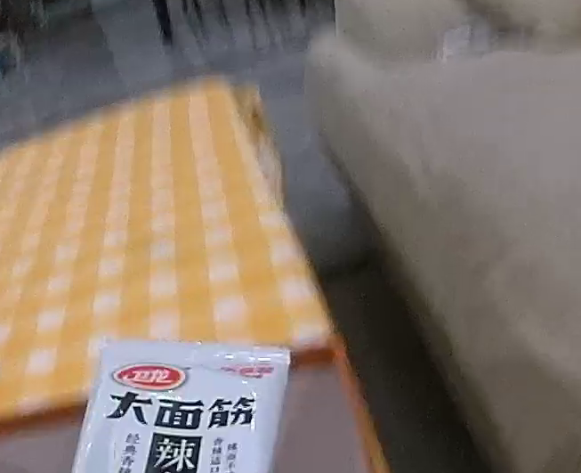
**Question:** Nearer to camera: the spot at pixel x=181, y=60, or the spot at pixel x=282, y=72? Use a full sentence.
**Answer:** In this photo, of the spot at pixel x=181, y=60 and the spot at pixel x=282, y=72, the one closer to the camera is the spot at pixel x=282, y=72.

**Question:** Work out how far the spot at pixel x=148, y=65 is from the camera's viewpoint. Give it in m. Use a full sentence.
**Answer:** The distance from the camera to the spot at pixel x=148, y=65 is 3.01 meters.

**Question:** Of the spot at pixel x=37, y=105 and the spot at pixel x=427, y=367, which is a longer way from the camera? Use a full sentence.
**Answer:** Depth comparison of the spot at pixel x=37, y=105 and the spot at pixel x=427, y=367: the farther is the spot at pixel x=37, y=105.

**Question:** From this vantage point, how far off is the spot at pixel x=170, y=356? Give it in m. Use a full sentence.
**Answer:** In this image, the depth of the spot at pixel x=170, y=356 is roughly 0.15 meters.

**Question:** I'd like the distance from the camera to the spot at pixel x=532, y=420. Give it in m. Use a full sentence.
**Answer:** Judging by eye, the spot at pixel x=532, y=420 is 0.52 meters from the camera.

